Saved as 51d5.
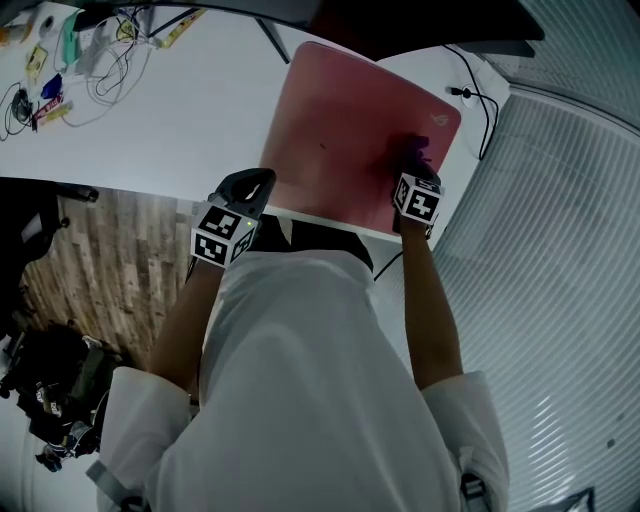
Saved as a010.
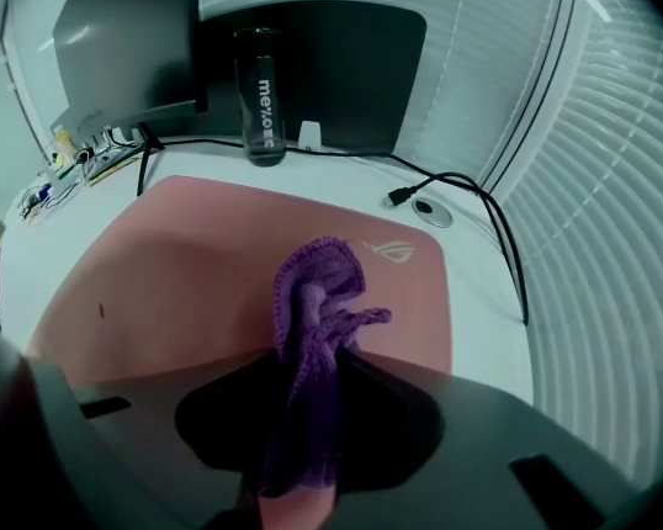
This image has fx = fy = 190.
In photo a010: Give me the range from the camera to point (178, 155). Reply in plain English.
Judging by eye, point (178, 155) is 288 mm from the camera.
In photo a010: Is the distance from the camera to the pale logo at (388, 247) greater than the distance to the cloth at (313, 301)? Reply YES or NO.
YES
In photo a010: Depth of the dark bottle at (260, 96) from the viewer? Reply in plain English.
The estimated depth of the dark bottle at (260, 96) from the camera is 183 mm.
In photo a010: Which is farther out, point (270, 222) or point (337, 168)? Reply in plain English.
Of point (270, 222) and point (337, 168), the camera is farther from point (337, 168).
